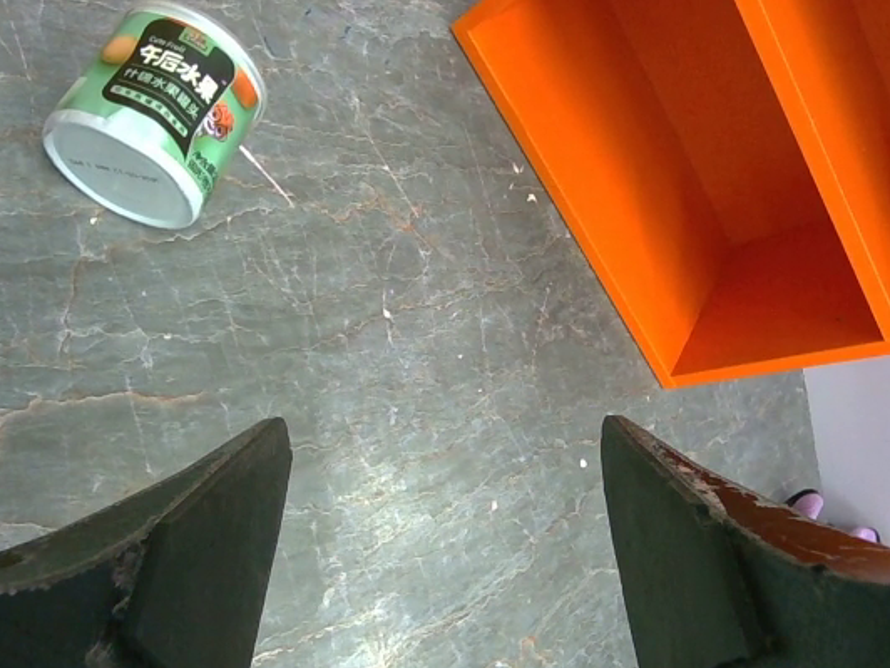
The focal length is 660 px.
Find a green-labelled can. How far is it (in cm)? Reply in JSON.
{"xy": [153, 111], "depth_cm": 24.4}
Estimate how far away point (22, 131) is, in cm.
27.1
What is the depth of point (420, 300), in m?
0.404
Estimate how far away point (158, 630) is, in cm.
8.2
